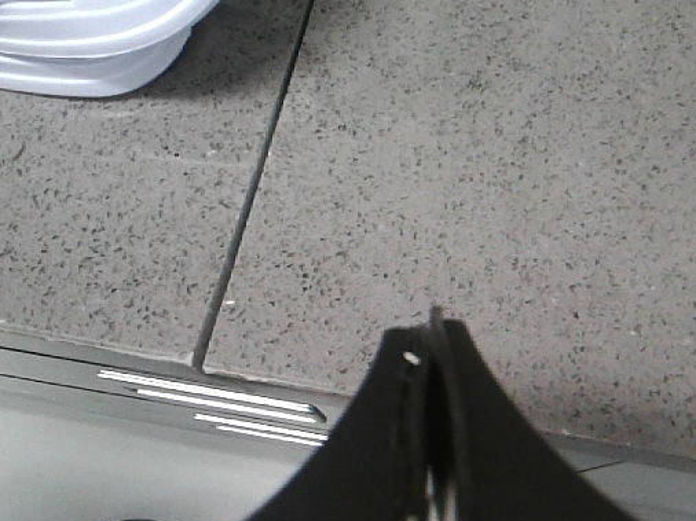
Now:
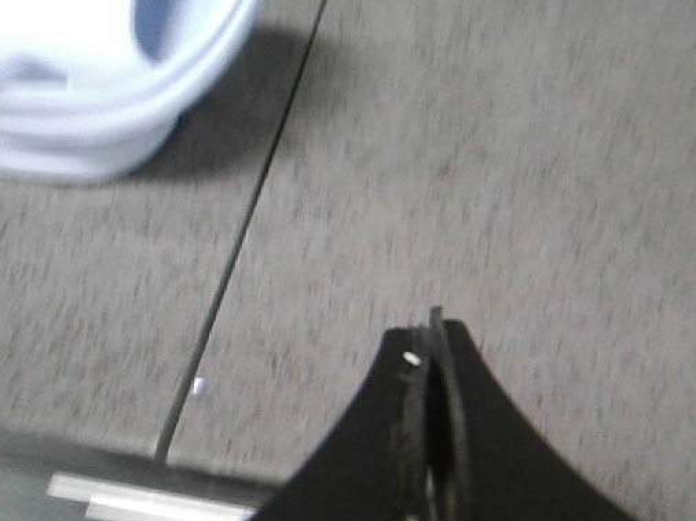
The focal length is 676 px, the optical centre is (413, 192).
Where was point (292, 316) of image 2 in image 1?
[319, 235]
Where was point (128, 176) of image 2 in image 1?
[144, 92]
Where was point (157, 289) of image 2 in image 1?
[182, 208]
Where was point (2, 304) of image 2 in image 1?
[27, 224]
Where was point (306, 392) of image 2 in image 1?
[336, 310]
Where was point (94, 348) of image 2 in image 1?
[122, 267]
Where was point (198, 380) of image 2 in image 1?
[229, 295]
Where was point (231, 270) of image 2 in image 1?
[256, 188]
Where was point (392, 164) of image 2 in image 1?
[420, 75]
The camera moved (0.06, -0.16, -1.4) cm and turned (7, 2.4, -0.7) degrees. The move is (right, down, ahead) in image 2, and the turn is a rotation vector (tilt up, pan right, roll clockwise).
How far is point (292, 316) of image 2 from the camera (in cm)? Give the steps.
Same point in image 1: (319, 235)
Lens distortion: small
Corrected for the turn = (319, 235) rotated by (-7, -2.4, 0.7) degrees = (287, 318)
Disparity in x = 287 − 292 = -5 px, too small to triangulate
Estimated depth ≈ 28.5 cm
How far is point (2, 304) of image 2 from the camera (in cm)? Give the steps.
Same point in image 1: (27, 224)
Lens distortion: small
Corrected for the turn = (27, 224) rotated by (-7, -2.4, 0.7) degrees = (-18, 304)
Disparity in x = -18 − 2 = -20 px
Pixels from centre = -18 − 413 = -431 px
Depth = (focal length × move right − pixels from centre × move ahead) / disparity = (676 × 0.06 − (-431) × (-1.4)) / (-20) = (40.56 − 603.4) / (-20) = -562.84 / (-20) = 28.1 cm
